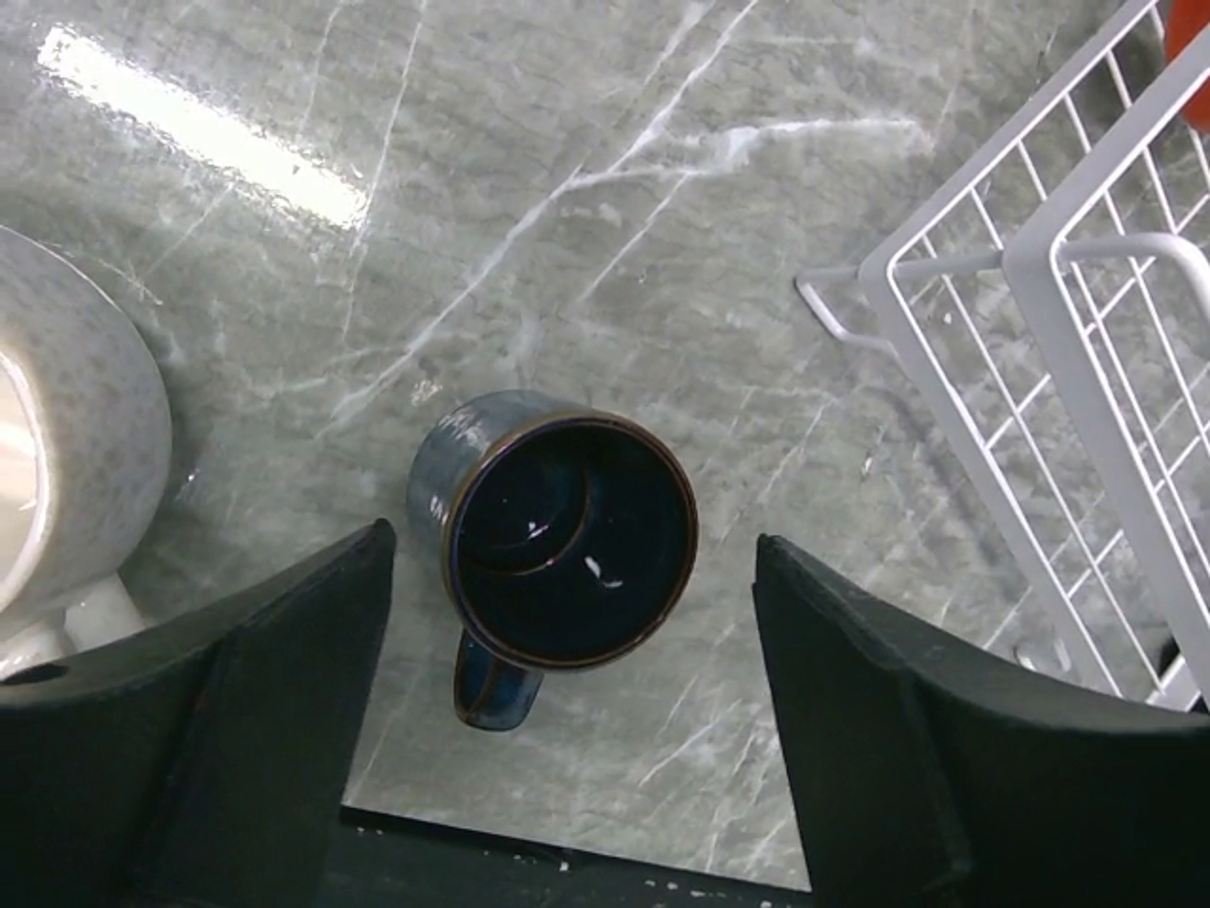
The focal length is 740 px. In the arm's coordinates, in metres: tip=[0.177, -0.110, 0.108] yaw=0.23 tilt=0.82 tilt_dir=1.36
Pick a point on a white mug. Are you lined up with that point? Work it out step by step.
White mug: pixel (86, 424)
Where the gripper would land if lowered straight down: (456, 468)
Error right in the image ≈ -0.086 m
Error up in the image ≈ 0.025 m
Image right, in the arm's axes = (cos(yaw), sin(yaw)) = (cos(0.23), sin(0.23)) = (0.974, 0.228)
Image up, in the arm's axes = (-sin(yaw), cos(yaw)) = (-0.228, 0.974)
Move = error right * image right + error up * image up = -0.086 * (0.974, 0.228) + 0.025 * (-0.228, 0.974) = (-0.089, 0.005) m
New position = tip + move = (0.177, -0.110) + (-0.089, 0.005) = (0.088, -0.105) m
Length of the move = sqrt((-0.089)^2 + 0.005^2) = 0.089 m
Lined up (within 0.02 m)? 0.089 >= 0.02, so no
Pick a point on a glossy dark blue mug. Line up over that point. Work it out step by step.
Glossy dark blue mug: pixel (553, 509)
Where the gripper would land if lowered straight down: (456, 468)
Error right in the image ≈ 0.027 m
Error up in the image ≈ -0.013 m
Image right, in the arm's axes = (cos(yaw), sin(yaw)) = (cos(0.23), sin(0.23)) = (0.974, 0.228)
Image up, in the arm's axes = (-sin(yaw), cos(yaw)) = (-0.228, 0.974)
Move = error right * image right + error up * image up = 0.027 * (0.974, 0.228) + (-0.013) * (-0.228, 0.974) = (0.029, -0.007) m
New position = tip + move = (0.177, -0.110) + (0.029, -0.007) = (0.206, -0.117) m
Length of the move = sqrt(0.029^2 + (-0.007)^2) = 0.030 m
Lined up to begin with (within 0.02 m)? 0.030 >= 0.02, so no
